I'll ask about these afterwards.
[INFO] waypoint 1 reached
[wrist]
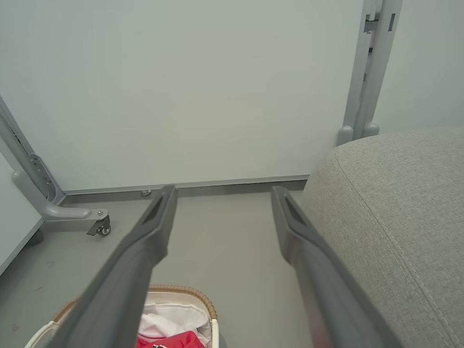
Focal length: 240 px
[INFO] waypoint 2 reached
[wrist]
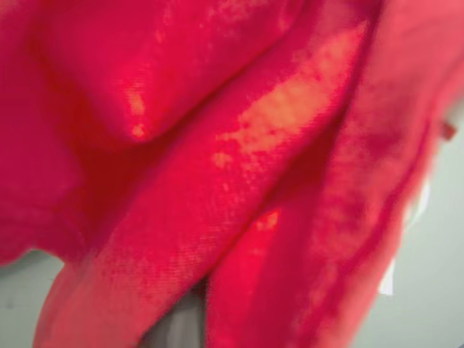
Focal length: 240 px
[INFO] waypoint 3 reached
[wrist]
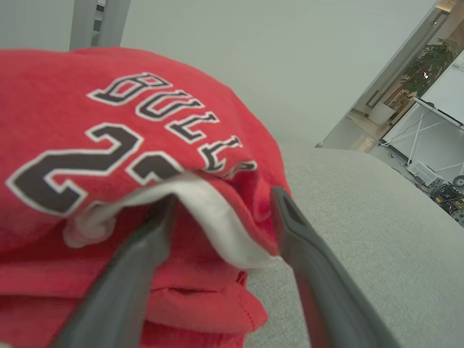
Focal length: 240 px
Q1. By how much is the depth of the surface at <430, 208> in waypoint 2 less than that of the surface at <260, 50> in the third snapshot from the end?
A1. 0.086 metres

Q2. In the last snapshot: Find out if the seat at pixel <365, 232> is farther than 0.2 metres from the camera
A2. Yes

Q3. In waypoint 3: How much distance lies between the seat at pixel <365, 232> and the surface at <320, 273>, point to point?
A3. 0.312 metres

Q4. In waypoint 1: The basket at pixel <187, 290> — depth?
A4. 0.411 metres

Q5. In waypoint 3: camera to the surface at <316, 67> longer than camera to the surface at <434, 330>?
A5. Yes

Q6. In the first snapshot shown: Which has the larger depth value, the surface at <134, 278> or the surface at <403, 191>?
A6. The surface at <403, 191>

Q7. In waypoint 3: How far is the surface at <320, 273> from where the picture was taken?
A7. 0.069 metres

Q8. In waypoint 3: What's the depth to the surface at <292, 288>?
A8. 0.195 metres

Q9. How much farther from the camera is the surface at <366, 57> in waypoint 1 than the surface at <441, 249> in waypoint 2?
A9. 0.096 metres

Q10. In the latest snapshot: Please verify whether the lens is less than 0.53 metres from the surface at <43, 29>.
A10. Yes

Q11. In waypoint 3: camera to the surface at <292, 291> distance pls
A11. 0.193 metres

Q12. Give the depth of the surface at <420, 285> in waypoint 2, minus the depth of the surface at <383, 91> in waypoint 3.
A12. -3.159 metres

